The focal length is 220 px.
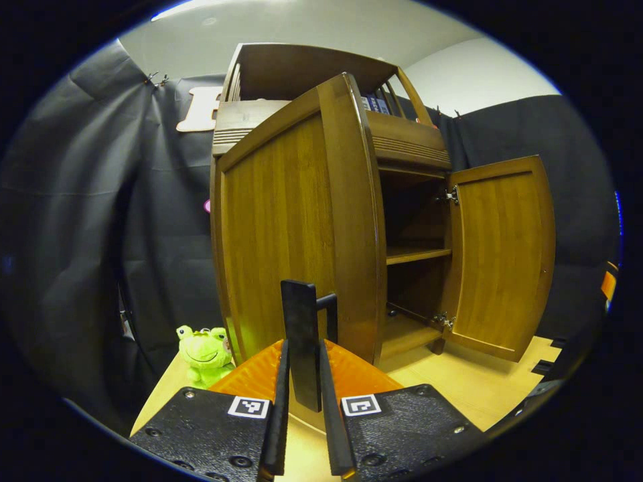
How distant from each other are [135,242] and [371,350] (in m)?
0.689

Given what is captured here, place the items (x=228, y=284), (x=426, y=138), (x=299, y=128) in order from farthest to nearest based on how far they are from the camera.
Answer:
1. (x=426, y=138)
2. (x=228, y=284)
3. (x=299, y=128)

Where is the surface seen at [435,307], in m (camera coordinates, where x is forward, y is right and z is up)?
(0.539, 0.338, -0.217)

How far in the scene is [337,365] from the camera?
9.5cm

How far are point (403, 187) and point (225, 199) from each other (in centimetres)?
49.8

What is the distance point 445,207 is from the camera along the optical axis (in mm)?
477

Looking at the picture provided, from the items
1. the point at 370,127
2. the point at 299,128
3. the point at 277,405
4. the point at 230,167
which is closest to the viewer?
the point at 277,405

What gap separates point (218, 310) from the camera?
24.34 inches

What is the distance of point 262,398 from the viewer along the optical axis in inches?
2.45

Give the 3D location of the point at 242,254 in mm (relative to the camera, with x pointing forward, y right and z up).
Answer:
(267, -103, -20)

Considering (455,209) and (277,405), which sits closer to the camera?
(277,405)

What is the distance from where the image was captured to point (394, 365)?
481 mm

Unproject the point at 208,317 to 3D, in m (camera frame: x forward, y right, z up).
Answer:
(0.605, -0.374, -0.295)

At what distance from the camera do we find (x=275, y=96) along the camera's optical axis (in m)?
0.658

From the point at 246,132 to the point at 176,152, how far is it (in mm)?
473

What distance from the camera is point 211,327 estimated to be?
0.608 metres

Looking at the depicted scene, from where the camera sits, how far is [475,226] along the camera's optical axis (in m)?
0.398

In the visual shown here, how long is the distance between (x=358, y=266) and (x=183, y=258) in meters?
0.630

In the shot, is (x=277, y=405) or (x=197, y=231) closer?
(x=277, y=405)

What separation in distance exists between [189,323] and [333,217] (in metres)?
0.703

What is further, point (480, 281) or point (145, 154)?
point (145, 154)

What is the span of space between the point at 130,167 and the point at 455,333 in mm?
1066

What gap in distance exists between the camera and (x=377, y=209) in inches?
5.39
